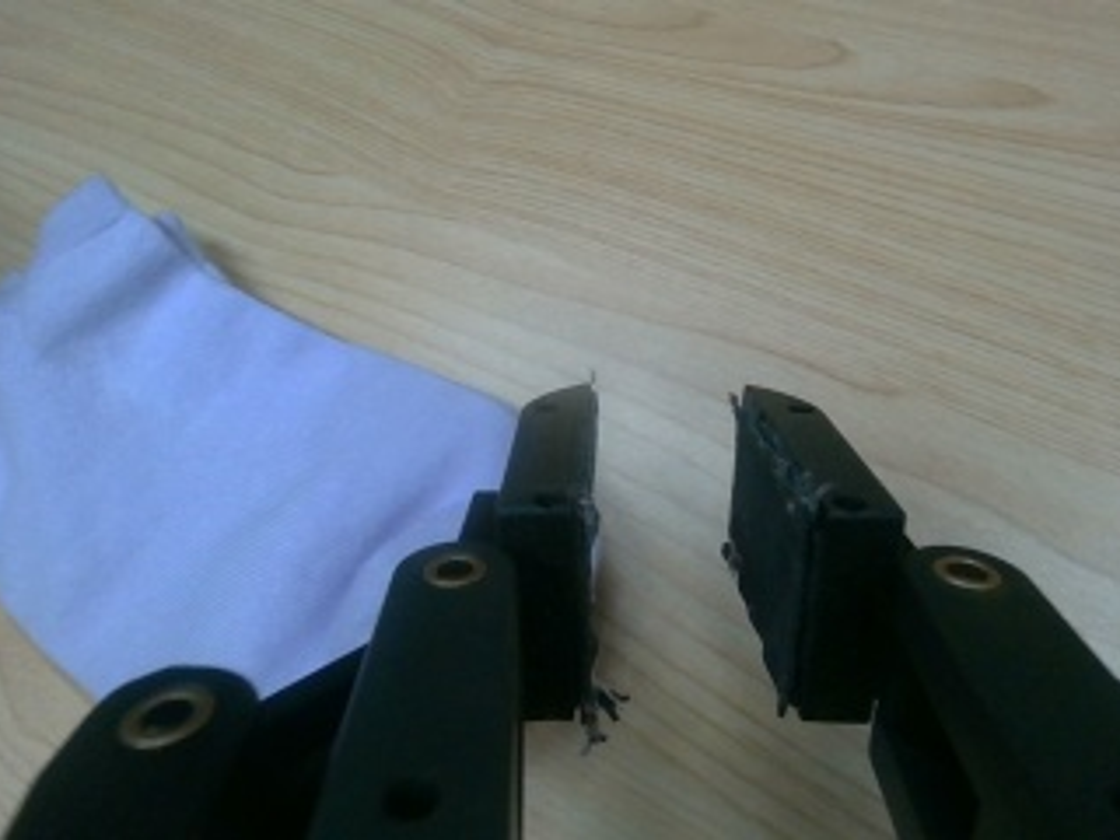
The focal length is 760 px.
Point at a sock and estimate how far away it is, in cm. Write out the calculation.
Position in the image: (134, 453)
Endpoints: (40, 643), (239, 293)
Size in pixels = √((239 − 40)² + (643 − 293)²) = 403 px
True size ≈ 8.4 cm
Depth = focal length × true size ÷ size in pixels = 760 × 8.4 ÷ 403 = 15.8 cm
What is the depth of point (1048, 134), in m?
0.180
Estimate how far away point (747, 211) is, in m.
0.182
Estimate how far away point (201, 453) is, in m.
0.165
